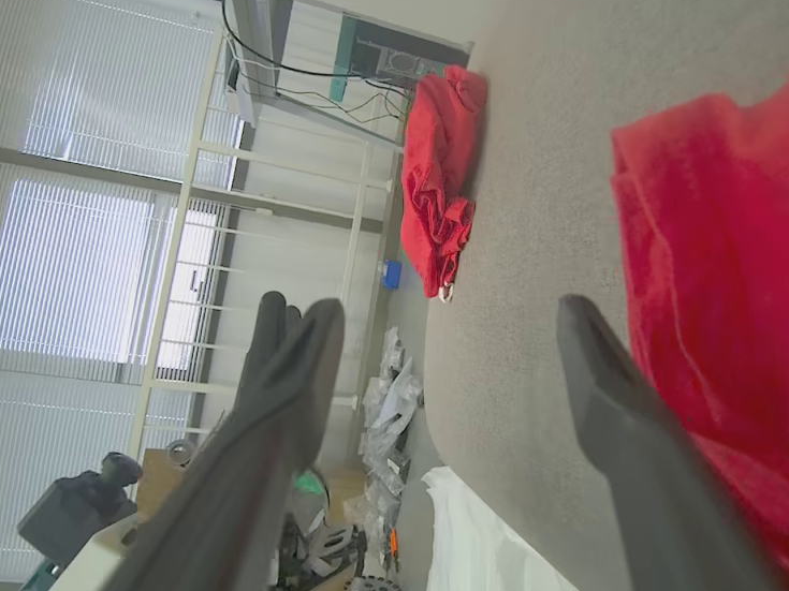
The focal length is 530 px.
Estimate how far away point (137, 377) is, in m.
2.210
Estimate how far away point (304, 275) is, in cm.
240.4
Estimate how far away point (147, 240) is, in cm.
218.8
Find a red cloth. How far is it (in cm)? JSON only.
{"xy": [449, 102], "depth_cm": 42.6}
